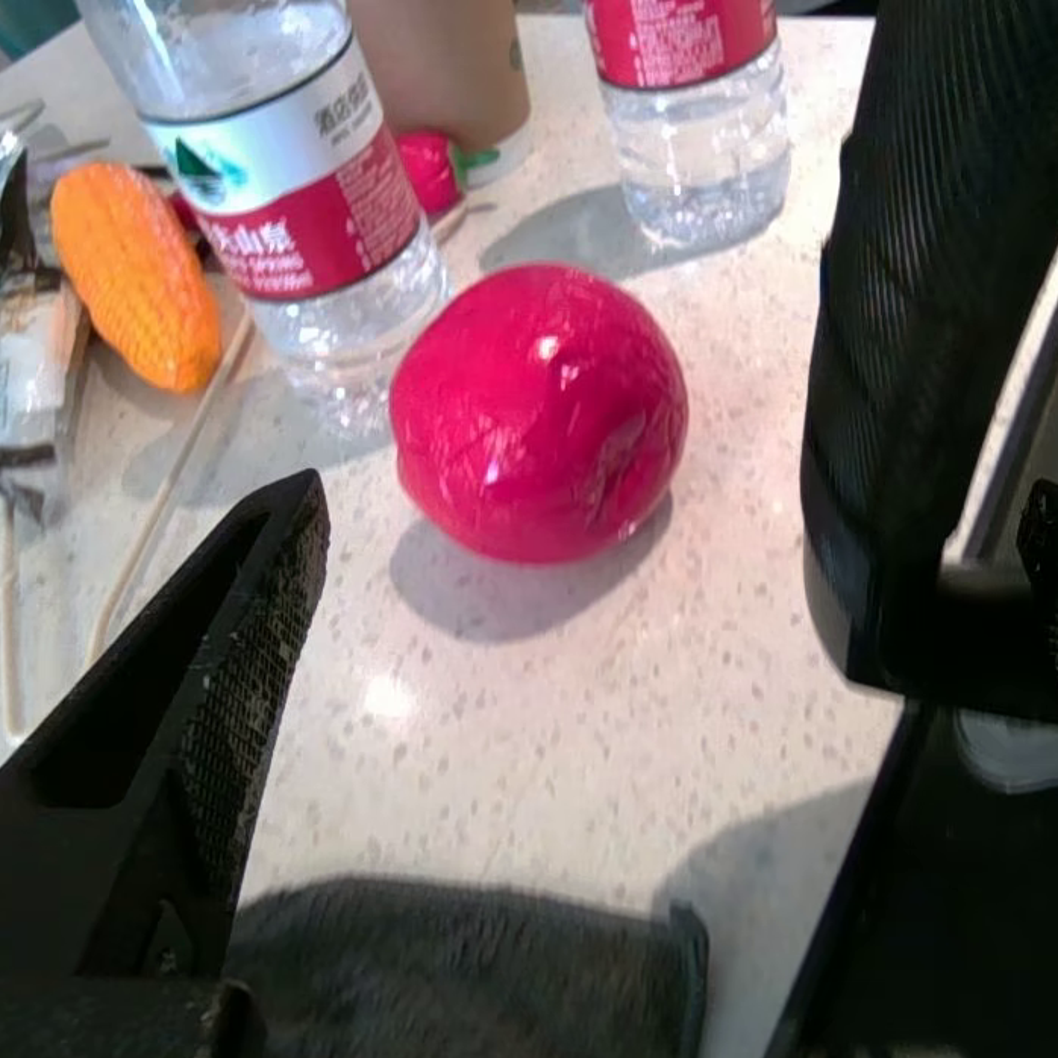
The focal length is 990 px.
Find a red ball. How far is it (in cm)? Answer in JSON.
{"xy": [537, 388], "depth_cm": 23.8}
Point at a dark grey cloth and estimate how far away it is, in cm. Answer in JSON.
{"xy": [402, 972], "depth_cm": 21.2}
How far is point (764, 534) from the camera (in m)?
0.28
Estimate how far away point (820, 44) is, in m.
0.45
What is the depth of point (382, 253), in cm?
29.1
